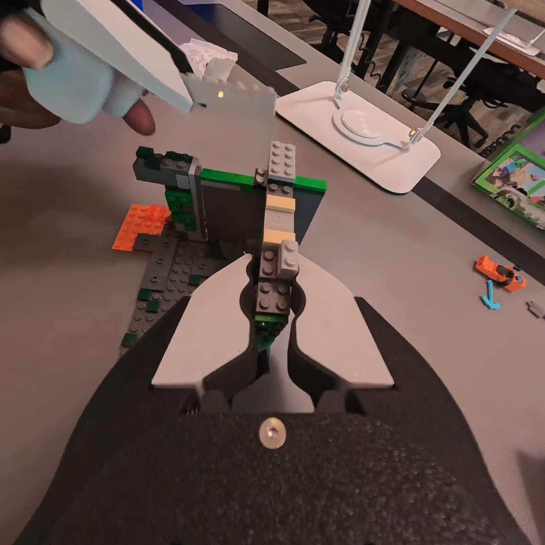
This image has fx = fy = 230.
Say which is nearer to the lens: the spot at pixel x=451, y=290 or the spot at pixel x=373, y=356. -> the spot at pixel x=373, y=356
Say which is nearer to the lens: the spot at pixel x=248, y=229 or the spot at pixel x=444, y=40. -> the spot at pixel x=248, y=229
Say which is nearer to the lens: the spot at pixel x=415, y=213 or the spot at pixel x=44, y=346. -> the spot at pixel x=44, y=346
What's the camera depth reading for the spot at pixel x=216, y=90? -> 11.6 cm
